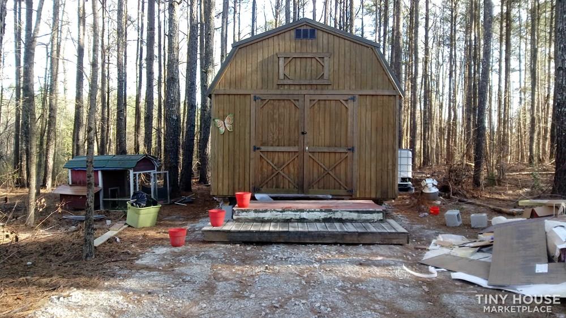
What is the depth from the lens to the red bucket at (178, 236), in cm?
554.3
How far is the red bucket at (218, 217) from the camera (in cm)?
596.5
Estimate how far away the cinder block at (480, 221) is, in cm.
669.1
